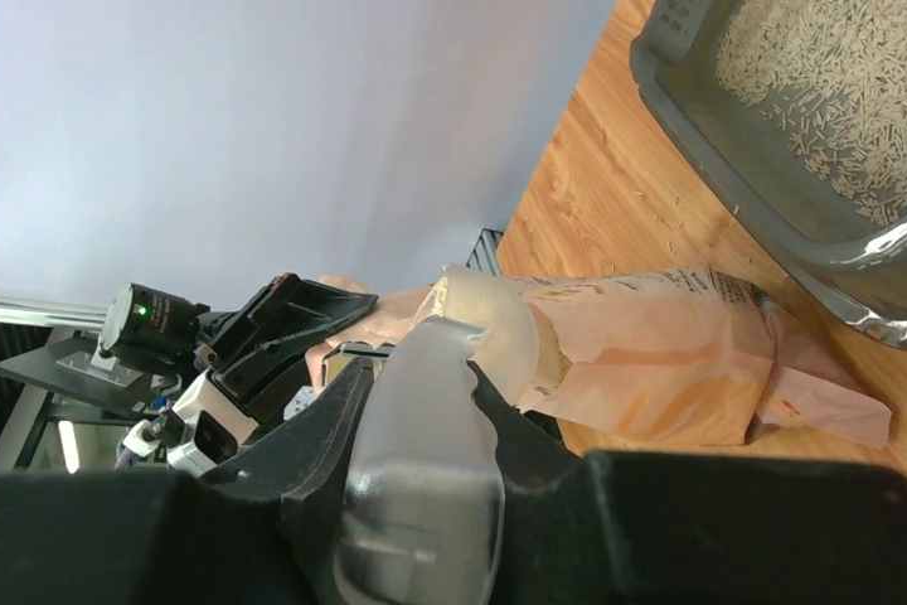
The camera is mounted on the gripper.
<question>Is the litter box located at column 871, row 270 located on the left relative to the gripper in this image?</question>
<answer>No</answer>
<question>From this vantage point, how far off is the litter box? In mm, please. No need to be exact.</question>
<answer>Approximately 211 mm.</answer>
